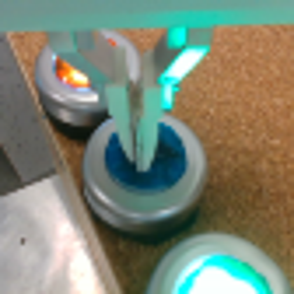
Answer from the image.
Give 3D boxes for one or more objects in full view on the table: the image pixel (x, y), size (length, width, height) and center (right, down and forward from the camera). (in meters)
1. round silver metal tin: [145, 215], [0.064, 0.057, 0.043], [-0.001, 0.020, 0.203] m

